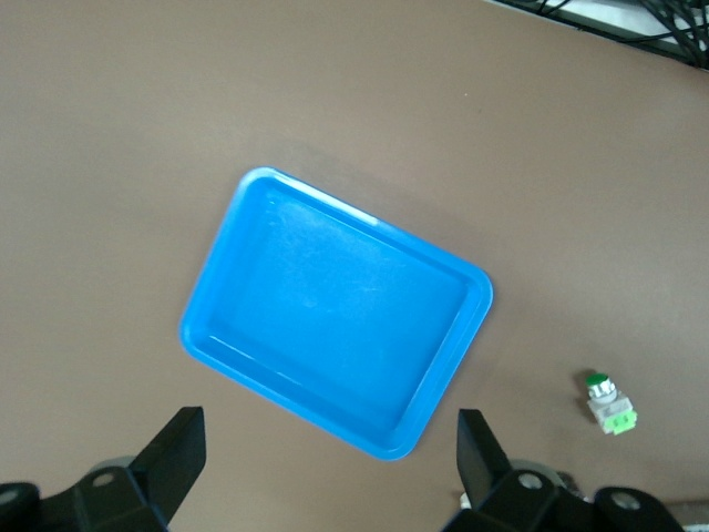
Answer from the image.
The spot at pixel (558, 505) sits 9.8 centimetres from the camera.
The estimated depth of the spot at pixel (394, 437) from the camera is 53.7 centimetres.
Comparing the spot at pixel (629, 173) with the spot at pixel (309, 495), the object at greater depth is the spot at pixel (309, 495).
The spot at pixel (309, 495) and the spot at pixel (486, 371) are 29.0 centimetres apart.
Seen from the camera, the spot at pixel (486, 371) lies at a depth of 52.7 centimetres.
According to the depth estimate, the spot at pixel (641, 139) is 47.9 centimetres from the camera.
